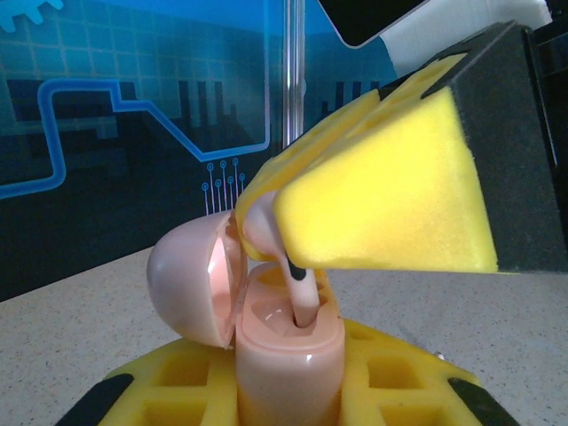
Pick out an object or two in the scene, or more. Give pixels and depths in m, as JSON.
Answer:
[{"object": "hinged lid", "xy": [191, 284], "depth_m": 0.059}, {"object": "open charging case", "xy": [286, 359], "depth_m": 0.054}]

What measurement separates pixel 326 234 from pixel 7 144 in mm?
548

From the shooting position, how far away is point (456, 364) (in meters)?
0.365

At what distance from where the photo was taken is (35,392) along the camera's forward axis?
33.1 cm

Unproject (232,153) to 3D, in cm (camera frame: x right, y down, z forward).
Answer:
(-11.6, -13.3, 77.4)

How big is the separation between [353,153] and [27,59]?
56.1 cm

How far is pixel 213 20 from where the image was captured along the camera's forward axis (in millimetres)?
668

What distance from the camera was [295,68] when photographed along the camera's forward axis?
2.756 ft

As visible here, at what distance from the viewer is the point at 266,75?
81.3 cm

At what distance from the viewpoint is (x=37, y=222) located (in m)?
0.496

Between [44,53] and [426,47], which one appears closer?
[426,47]

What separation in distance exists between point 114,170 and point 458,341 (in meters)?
0.560

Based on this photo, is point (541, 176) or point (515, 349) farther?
point (515, 349)

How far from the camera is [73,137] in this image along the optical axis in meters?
0.513

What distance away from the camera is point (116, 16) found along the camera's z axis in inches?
20.80

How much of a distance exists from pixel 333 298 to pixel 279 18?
2.867 ft

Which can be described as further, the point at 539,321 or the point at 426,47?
the point at 539,321

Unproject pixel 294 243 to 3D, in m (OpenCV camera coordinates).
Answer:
(0.002, 0.006, 0.064)
